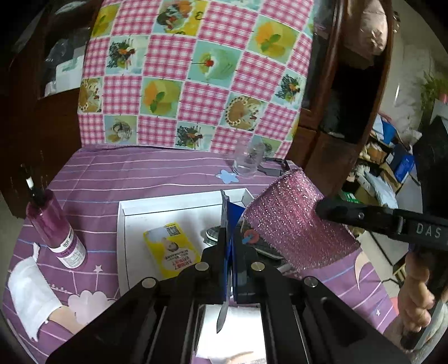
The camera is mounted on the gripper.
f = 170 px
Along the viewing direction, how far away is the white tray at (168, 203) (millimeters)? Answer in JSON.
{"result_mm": 316}
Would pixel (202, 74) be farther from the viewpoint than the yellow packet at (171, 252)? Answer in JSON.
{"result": true}
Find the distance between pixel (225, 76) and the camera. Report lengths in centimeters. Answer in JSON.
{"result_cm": 38.5}
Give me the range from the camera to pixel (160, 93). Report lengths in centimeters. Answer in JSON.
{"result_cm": 39.7}
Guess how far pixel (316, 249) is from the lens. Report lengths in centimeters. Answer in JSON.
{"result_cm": 13.2}
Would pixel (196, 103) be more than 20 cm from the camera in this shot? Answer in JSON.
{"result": true}
